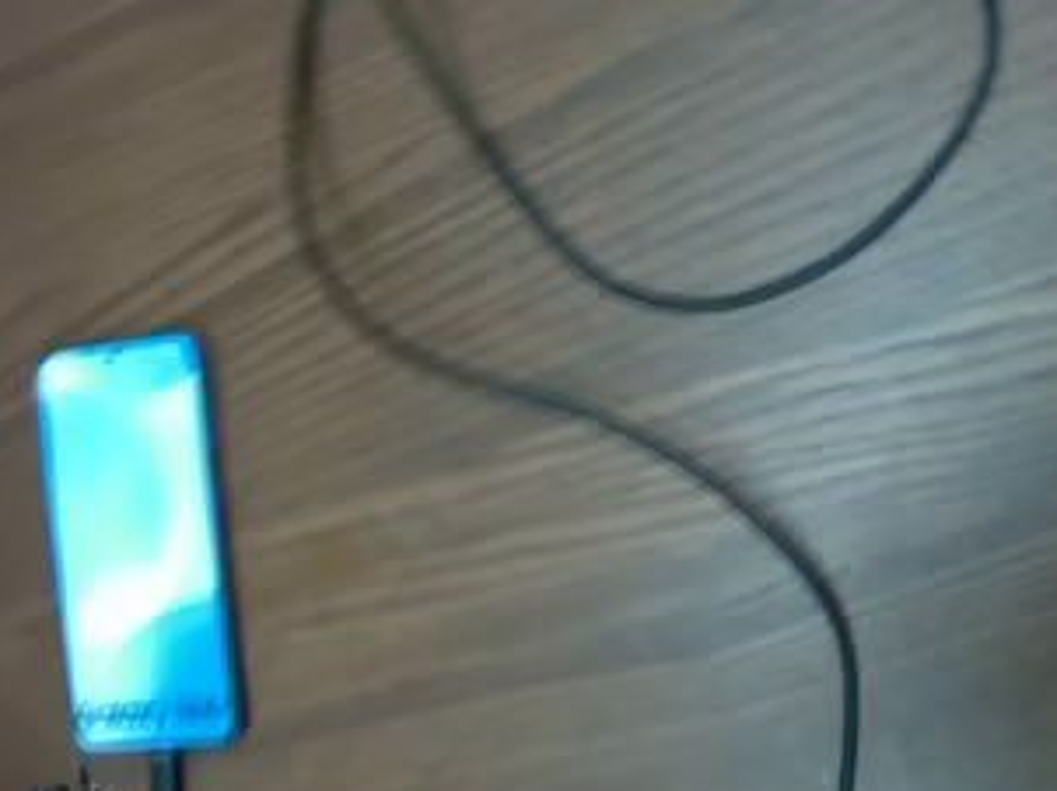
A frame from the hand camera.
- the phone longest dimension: 158 mm
